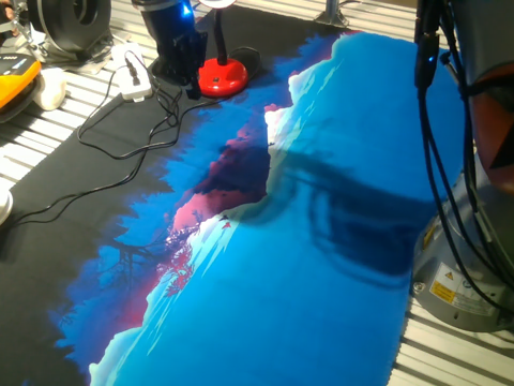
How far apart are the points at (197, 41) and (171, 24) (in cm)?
9.7
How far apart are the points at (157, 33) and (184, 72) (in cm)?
7.9
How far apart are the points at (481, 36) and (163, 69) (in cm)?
44.4
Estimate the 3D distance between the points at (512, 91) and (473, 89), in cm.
4.0
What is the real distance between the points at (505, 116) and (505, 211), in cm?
11.9
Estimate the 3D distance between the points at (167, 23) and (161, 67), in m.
0.066
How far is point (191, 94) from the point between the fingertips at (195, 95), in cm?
2.3
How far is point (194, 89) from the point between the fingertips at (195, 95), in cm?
2.6
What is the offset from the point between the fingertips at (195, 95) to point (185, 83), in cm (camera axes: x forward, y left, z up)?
-4.2, 1.0, 1.3
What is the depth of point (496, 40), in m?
0.474
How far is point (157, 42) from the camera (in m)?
0.739
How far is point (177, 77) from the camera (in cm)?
77.1
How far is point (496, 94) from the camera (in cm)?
49.0
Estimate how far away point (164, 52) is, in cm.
74.1
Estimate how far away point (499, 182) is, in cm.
52.2
